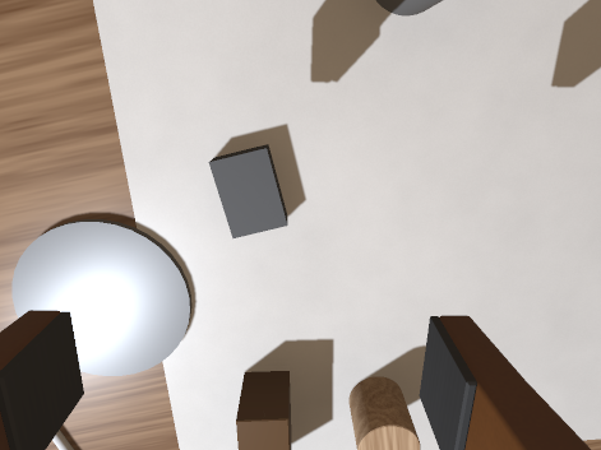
From the camera's viewpoint, the closer of pixel x=299, y=377 and pixel x=558, y=116 is pixel x=558, y=116.
The vector from pixel x=227, y=412 to the block seen at x=249, y=191 has a length of 135 mm.
The cylinder seen at x=383, y=422 has a depth from the camera of 202 mm.
